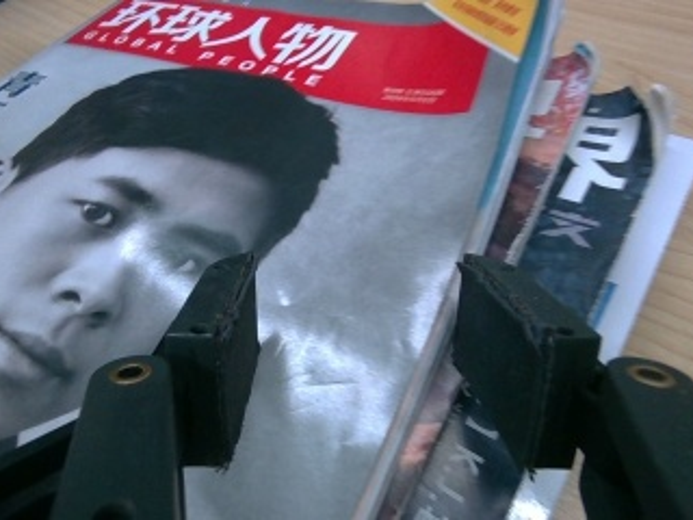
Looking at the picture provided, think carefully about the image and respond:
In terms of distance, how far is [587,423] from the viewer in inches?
2.79

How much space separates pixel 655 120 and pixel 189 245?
145 millimetres

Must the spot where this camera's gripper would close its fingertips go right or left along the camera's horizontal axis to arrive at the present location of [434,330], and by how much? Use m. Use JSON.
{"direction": "right", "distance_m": 0.019}

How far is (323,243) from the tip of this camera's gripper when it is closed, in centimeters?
2.3

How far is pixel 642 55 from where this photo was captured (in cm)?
23.0

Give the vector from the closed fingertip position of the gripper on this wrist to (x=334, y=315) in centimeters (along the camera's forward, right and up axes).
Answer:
(0.4, -0.5, -0.5)

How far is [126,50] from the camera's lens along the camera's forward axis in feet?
0.636

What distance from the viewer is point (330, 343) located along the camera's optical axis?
0.113 m

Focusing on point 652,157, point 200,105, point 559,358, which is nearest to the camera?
point 559,358

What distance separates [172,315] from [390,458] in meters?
0.056

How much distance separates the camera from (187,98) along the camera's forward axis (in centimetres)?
17.1

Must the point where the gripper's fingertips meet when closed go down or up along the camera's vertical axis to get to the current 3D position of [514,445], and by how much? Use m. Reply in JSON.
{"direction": "down", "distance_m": 0.022}

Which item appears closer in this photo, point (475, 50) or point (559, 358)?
point (559, 358)

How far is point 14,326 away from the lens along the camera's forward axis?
11.7 cm

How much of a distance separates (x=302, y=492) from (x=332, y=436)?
0.013 meters

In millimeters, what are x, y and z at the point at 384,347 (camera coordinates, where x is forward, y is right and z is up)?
(112, 9, -21)

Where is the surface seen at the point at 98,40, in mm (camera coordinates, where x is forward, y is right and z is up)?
(200, -110, 98)

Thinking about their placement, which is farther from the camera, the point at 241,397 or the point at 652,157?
the point at 652,157

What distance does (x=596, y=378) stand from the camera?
0.235 ft

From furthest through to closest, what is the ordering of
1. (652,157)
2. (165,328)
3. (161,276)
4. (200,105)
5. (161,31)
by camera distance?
(161,31) > (200,105) > (652,157) > (161,276) > (165,328)

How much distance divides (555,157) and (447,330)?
0.066 metres

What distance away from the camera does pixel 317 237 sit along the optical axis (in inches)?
5.16

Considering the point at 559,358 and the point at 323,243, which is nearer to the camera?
the point at 559,358

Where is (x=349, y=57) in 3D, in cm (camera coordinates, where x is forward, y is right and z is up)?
(17.8, 0.1, 7.6)

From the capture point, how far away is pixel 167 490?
4.6 cm

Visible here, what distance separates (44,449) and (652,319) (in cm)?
16.1

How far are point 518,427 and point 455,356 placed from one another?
0.097ft
